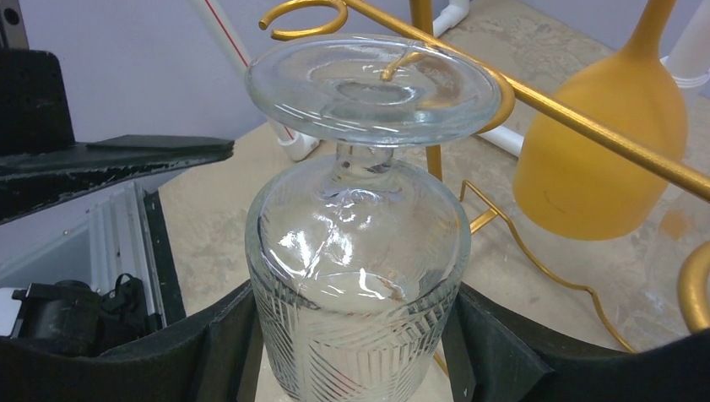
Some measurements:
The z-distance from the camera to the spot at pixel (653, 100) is 159 millimeters.
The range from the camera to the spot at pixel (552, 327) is 357 millimeters.
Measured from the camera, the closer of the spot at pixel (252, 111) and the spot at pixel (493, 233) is the spot at pixel (493, 233).
